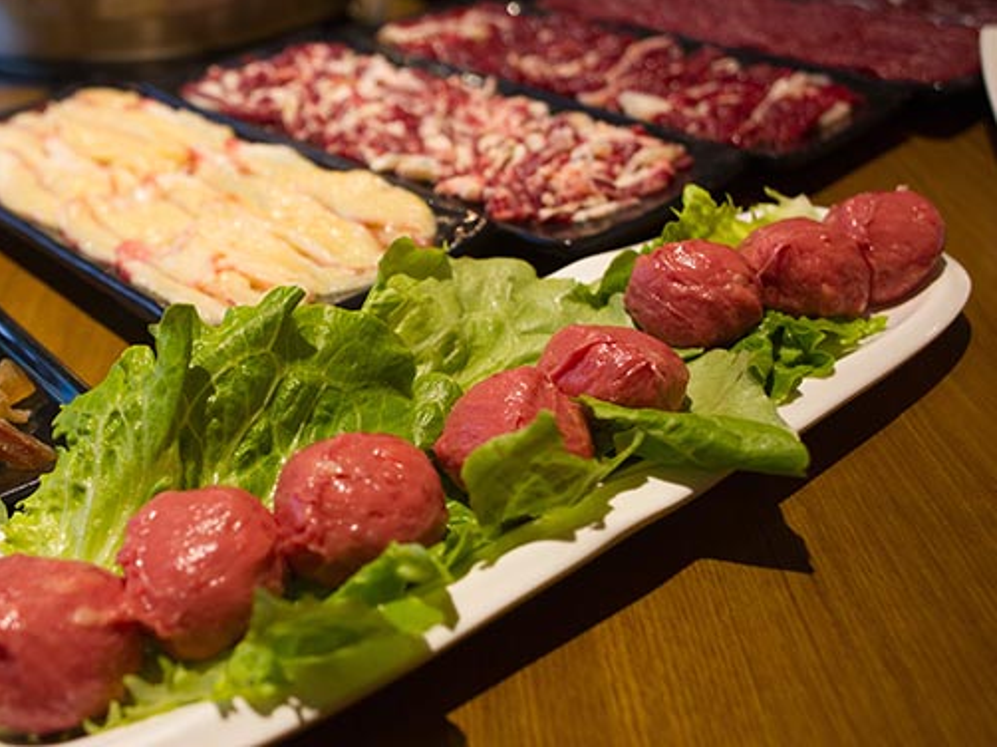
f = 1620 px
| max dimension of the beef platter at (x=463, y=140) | 23.4 centimetres. |
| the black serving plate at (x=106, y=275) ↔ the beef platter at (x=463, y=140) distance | 18.1 centimetres. |
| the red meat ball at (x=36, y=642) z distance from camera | 41.7 centimetres. |
